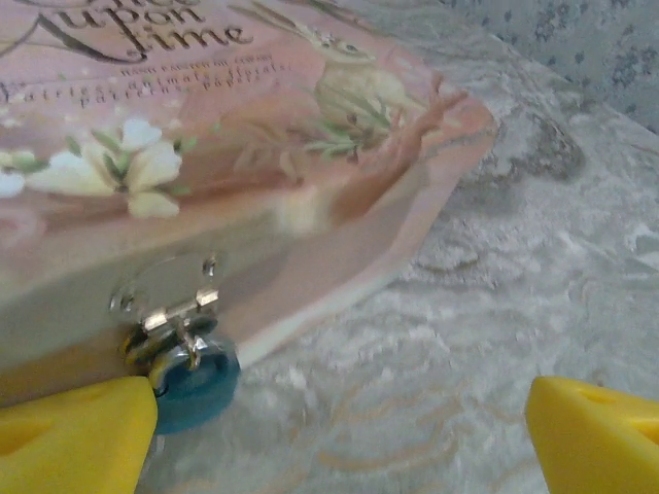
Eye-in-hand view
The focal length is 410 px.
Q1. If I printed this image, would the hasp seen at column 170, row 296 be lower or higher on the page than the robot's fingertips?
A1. higher

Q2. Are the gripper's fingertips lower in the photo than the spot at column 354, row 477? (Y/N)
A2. N

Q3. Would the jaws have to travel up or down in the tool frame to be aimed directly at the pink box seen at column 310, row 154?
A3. up

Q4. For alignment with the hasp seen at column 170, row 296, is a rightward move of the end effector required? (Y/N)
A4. N

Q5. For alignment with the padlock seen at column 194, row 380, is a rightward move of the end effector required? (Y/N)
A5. N

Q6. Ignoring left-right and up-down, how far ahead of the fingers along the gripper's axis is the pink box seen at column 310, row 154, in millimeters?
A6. 31 mm

